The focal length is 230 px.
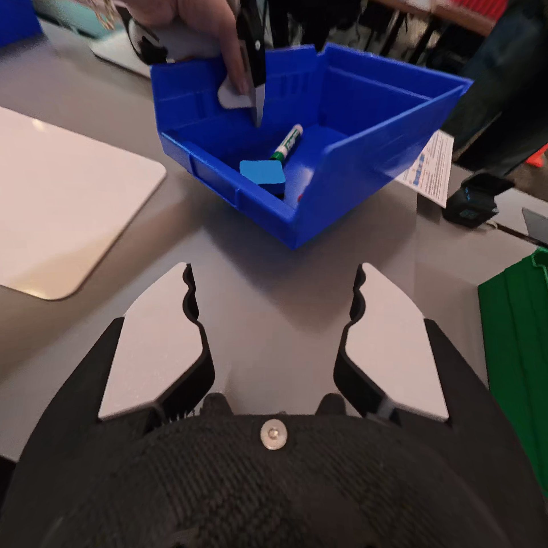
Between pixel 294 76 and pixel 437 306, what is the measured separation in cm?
41.5

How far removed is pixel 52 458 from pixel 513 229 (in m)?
0.741

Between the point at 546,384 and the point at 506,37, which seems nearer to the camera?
the point at 546,384

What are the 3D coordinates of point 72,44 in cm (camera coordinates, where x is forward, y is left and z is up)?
(44.1, 38.8, 44.1)

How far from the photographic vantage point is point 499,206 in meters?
0.531

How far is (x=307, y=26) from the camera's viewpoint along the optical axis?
147.5cm

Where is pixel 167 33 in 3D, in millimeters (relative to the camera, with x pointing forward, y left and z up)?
(219, 102, 229)

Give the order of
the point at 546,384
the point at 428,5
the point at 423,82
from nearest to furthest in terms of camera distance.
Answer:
the point at 546,384 → the point at 423,82 → the point at 428,5

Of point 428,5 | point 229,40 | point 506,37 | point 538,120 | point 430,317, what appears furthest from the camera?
point 428,5

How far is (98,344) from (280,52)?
0.391 meters

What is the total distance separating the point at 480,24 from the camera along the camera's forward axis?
1040mm

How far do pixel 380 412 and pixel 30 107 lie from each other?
56.7 centimetres

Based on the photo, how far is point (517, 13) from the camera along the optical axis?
75.2 centimetres

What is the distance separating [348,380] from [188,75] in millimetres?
316

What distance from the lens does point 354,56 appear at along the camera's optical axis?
1.085 ft

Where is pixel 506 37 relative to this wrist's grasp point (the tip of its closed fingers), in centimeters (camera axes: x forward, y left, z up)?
(64.1, -79.4, 80.1)

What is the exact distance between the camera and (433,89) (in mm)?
287

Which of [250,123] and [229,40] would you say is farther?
[250,123]

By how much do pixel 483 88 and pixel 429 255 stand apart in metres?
0.977

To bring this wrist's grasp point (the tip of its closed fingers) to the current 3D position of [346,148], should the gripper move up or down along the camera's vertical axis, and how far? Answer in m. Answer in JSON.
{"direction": "up", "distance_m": 0.079}

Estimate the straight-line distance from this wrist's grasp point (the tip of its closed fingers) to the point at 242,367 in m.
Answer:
0.145

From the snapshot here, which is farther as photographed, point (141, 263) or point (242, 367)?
point (141, 263)

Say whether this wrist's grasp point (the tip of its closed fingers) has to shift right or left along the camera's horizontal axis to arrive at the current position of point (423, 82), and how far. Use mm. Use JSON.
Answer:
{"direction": "right", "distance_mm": 189}

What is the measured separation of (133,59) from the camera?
0.450 metres

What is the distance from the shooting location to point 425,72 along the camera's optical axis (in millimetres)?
283

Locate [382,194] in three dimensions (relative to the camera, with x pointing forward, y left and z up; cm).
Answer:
(41.2, -19.5, 14.3)

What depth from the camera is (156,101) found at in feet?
0.771
